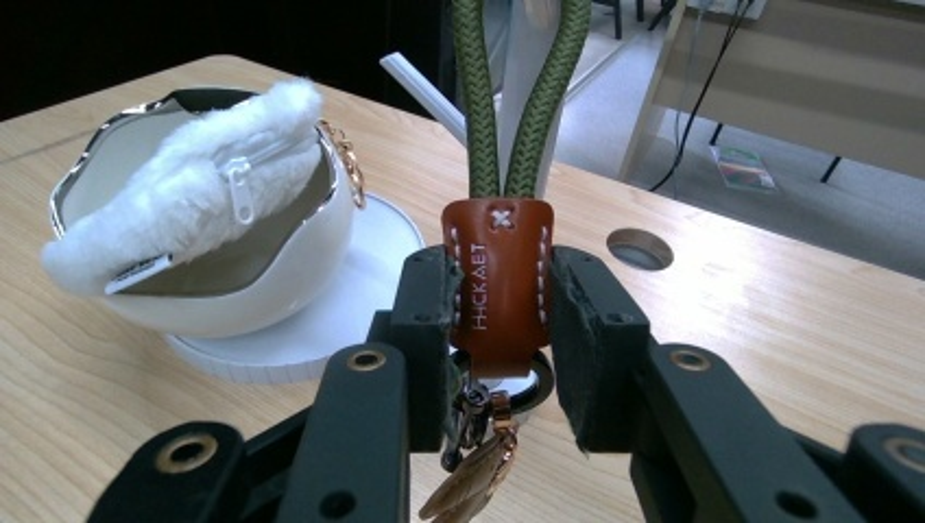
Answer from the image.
How wide should I open the fingers to get around the fluffy white pouch @ (186, 186)?
[A] 1.6 in
[B] 4.0 in
[C] 2.5 in
-> [A] 1.6 in
Could you check which is nearer to the camera, the fluffy white pouch @ (186, 186) or the white bowl @ (208, 295)?
[A] the white bowl
[B] the fluffy white pouch
-> [B] the fluffy white pouch
Tell me the actual length of the fluffy white pouch @ (186, 186).
[A] 4.5 in
[B] 2.8 in
-> [A] 4.5 in
